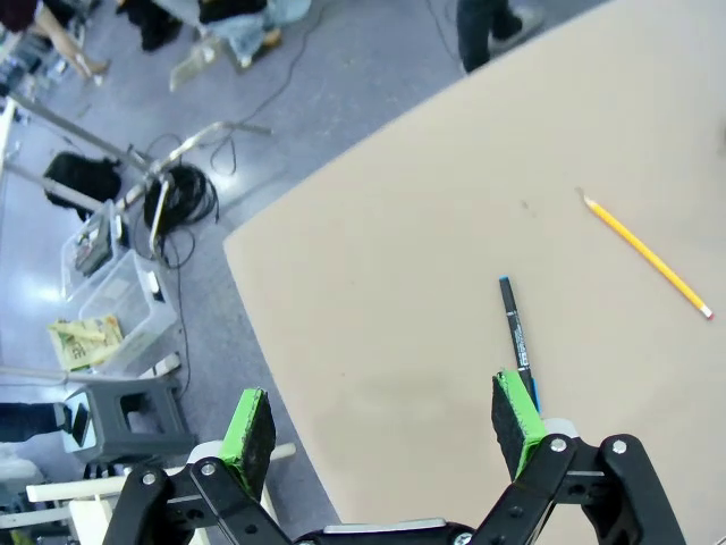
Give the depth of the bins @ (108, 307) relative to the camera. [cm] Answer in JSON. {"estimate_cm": 180.2}
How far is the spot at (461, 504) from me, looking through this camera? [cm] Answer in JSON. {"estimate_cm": 33.9}
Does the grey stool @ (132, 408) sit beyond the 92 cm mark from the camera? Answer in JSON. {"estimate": true}
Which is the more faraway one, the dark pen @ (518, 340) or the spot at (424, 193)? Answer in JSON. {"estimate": "spot at (424, 193)"}
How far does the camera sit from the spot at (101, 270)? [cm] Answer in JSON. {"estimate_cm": 175.1}
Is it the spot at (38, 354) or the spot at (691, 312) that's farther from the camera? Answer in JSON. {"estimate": "spot at (38, 354)"}
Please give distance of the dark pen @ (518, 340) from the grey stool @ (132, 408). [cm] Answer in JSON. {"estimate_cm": 180.4}
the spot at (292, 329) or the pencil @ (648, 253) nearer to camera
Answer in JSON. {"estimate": "pencil @ (648, 253)"}
